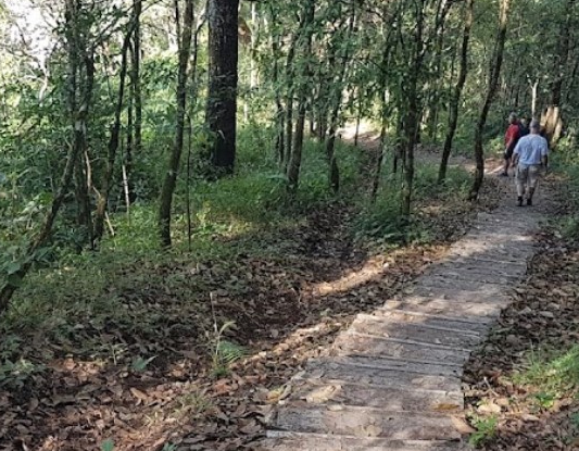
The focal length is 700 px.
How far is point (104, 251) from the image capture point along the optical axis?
8.76 meters

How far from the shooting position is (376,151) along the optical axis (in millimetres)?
25249

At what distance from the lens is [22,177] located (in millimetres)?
9883

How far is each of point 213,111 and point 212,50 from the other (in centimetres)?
145

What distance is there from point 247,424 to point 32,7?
1392 cm

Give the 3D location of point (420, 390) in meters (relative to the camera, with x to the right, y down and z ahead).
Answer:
(1.05, 1.32, 5.51)

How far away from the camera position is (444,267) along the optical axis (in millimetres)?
9325

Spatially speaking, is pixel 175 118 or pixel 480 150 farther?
pixel 480 150

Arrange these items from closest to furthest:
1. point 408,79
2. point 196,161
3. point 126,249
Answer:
point 126,249 → point 408,79 → point 196,161

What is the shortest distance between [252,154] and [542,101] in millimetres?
17817

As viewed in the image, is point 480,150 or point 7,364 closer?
point 7,364

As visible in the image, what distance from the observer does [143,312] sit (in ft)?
24.4

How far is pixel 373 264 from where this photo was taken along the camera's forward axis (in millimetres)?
10072

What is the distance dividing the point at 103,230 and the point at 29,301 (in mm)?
3190

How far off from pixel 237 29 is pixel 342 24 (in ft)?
6.33

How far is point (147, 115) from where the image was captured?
10276mm

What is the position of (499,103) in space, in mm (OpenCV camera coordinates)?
(10319, -6002, 33478)

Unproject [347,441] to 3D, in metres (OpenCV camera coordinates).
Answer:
(0.39, 1.46, 4.73)

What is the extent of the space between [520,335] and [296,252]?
13.9 ft

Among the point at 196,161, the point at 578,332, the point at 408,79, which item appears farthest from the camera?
the point at 196,161

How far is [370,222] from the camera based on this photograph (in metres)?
11.7

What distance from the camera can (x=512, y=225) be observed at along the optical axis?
12039mm

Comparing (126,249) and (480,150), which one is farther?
(480,150)
